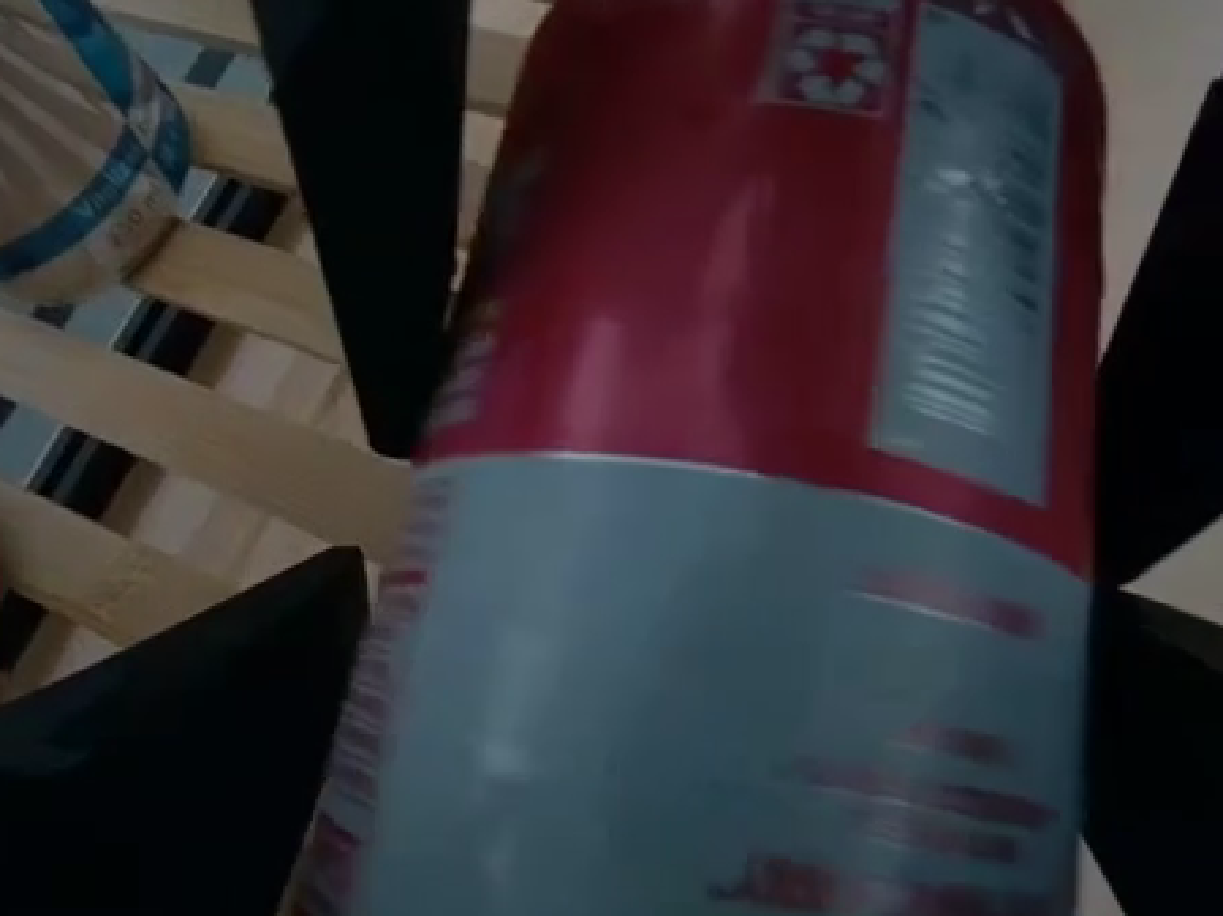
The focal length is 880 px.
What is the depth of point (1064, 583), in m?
0.067
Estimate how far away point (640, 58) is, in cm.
7.4
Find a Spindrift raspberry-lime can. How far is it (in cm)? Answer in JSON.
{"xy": [710, 721], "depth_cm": 5.6}
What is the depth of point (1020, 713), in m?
0.062
